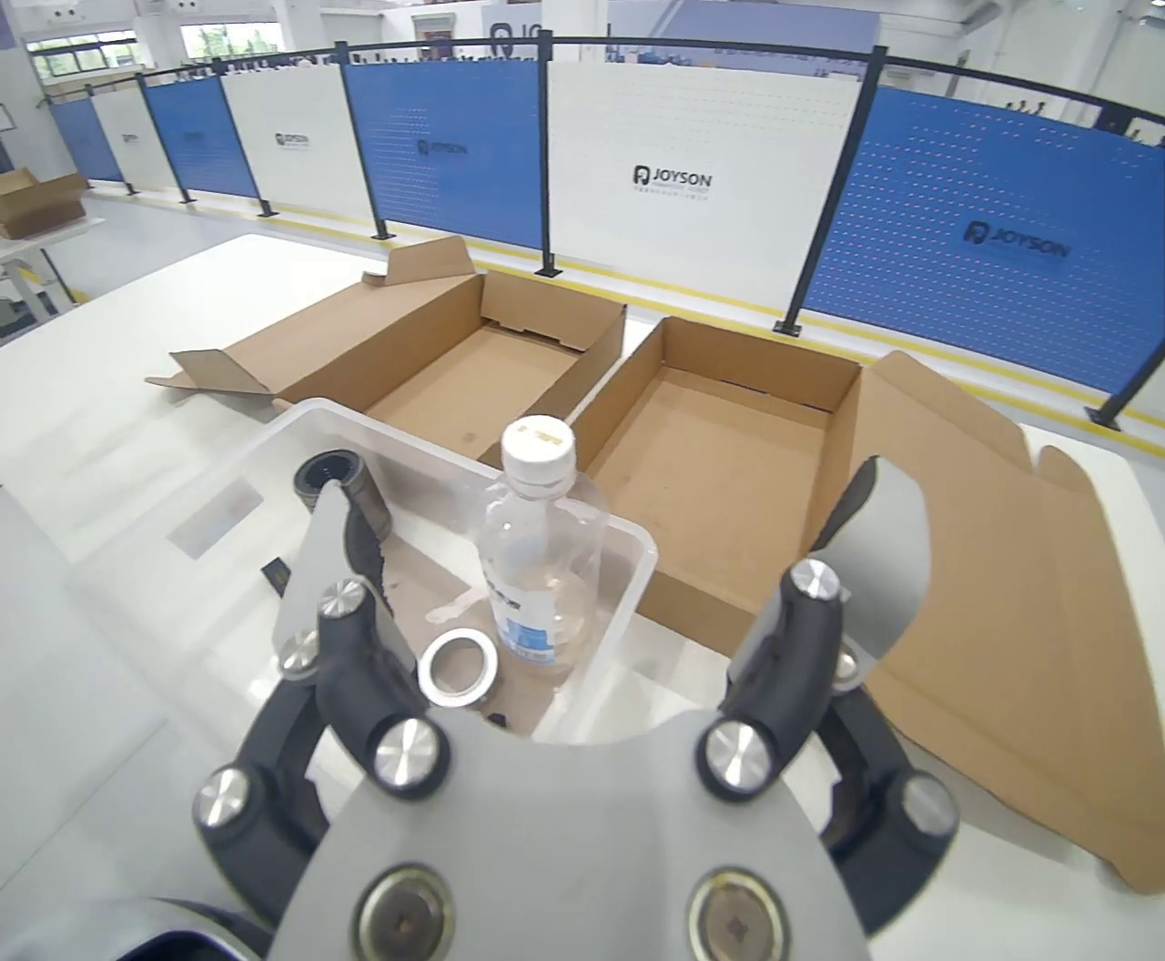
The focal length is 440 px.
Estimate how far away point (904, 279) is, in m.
1.620
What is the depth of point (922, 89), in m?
1.357
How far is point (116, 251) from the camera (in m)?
3.244
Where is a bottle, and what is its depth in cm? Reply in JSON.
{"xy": [543, 515], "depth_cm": 19.2}
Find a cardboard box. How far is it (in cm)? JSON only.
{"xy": [725, 441], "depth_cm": 44.8}
